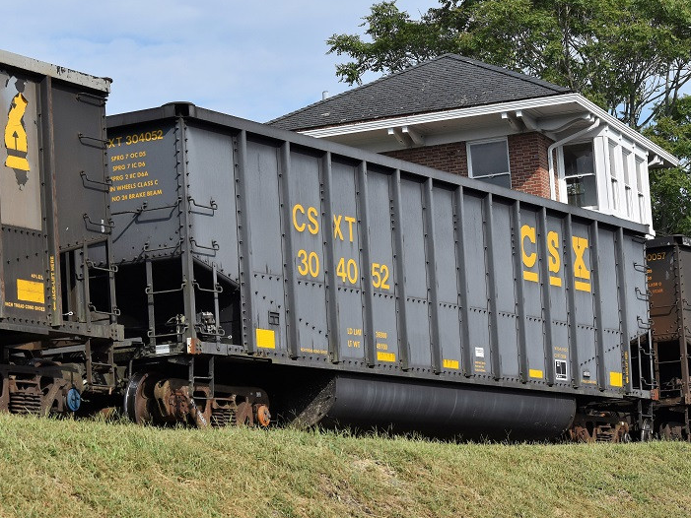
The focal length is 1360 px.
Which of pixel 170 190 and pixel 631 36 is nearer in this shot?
pixel 170 190

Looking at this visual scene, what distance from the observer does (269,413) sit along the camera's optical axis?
16501 mm

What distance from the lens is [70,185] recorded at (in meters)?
14.1

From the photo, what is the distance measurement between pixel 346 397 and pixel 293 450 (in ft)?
12.6

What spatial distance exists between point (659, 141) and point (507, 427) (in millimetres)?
22598

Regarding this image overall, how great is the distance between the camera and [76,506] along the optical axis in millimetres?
10029

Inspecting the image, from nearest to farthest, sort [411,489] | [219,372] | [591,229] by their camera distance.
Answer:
[411,489] → [219,372] → [591,229]

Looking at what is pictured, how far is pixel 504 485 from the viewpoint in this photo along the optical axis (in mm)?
14516

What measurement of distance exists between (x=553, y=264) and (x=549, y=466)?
566 cm

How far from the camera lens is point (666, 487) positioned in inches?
662

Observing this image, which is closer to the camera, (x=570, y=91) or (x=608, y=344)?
(x=608, y=344)

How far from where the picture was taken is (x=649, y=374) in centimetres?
2326

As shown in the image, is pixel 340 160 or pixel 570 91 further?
pixel 570 91

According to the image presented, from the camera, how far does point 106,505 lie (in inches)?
404

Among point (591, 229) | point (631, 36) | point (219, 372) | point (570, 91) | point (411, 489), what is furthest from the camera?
point (631, 36)

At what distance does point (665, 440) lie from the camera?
20.7m

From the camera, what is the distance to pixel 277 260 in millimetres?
16372

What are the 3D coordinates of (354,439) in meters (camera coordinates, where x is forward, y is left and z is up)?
(14.53, -0.09, -1.93)

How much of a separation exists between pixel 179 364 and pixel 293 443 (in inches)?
89.9

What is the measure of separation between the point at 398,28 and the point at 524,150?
17378 millimetres

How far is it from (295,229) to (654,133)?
86.9 feet

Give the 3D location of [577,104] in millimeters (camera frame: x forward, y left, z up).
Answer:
(27622, -4703, 3132)

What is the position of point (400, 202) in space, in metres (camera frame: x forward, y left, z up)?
(18.43, -0.75, 0.77)
